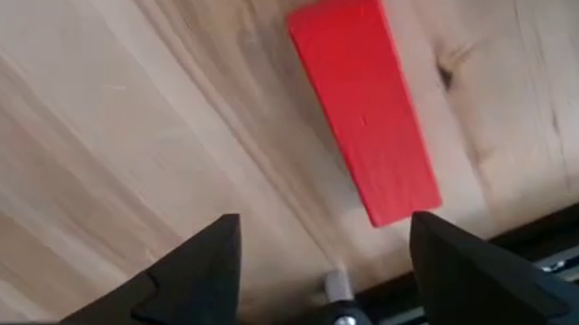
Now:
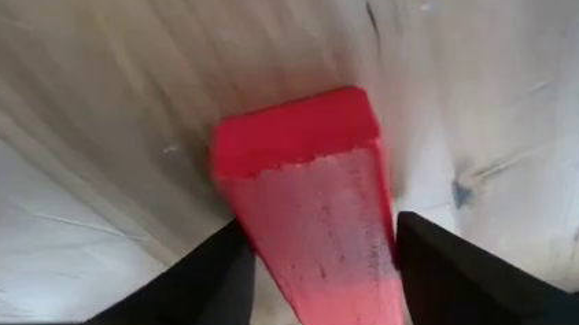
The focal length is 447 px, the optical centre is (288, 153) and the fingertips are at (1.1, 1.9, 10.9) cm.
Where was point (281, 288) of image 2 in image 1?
[342, 149]
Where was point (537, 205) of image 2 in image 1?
[507, 86]
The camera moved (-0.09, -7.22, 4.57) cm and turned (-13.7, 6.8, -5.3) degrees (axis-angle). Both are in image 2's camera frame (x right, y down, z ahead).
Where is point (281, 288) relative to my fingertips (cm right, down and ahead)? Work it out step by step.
In image 1: (342, 149)
Lens distortion: small
Without the rotation = (342, 149) rotated by (13.7, -6.8, 5.3) degrees = (295, 43)
Parallax in y = 43 − 288 = -245 px
Pixels from centre = 43 − 153 = -110 px
Depth = (focal length × move down − pixels from centre × move ahead) / parallax = (447 × (-7.22) − (-110) × 4.57) / (-245) = (-3227.34 − (-502.7)) / (-245) = -2724.64 / (-245) = 11.1 cm
Right of the camera = (x − centre x) × depth / focal length = (281 − 288) × 11.1 / 447 = -0.2 cm
Down from the camera = (y − centre y) × depth / focal length = (288 − 153) × 11.1 / 447 = 3.4 cm
From the fingertips = (right, down, depth) − fingertips = (-0.2, 3.4, 11.1) − (1.1, 1.9, 10.9) = (-1.3, 1.5, 0.2) cm
Between the fingers? maybe
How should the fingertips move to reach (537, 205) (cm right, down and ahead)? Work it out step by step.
In image 1: (507, 86)
Lens distortion: small
Without the rotation = (507, 86) rotated by (13.7, -6.8, 5.3) degrees = (465, -4)
Parallax in y = -4 − 205 = -209 px
Pixels from centre = -4 − 153 = -157 px
Depth = (focal length × move down − pixels from centre × move ahead) / parallax = (447 × (-7.22) − (-157) × 4.57) / (-209) = (-3227.34 − (-717.49)) / (-209) = -2509.85 / (-209) = 12.0 cm
Right of the camera = (x − centre x) × depth / focal length = (537 − 288) × 12.0 / 447 = 6.7 cm
Down from the camera = (y − centre y) × depth / focal length = (205 − 153) × 12.0 / 447 = 1.4 cm
From the fingertips = (right, down, depth) − fingertips = (6.7, 1.4, 12.0) − (1.1, 1.9, 10.9) = (5.6, -0.5, 1.1) cm
Between the fingers? no
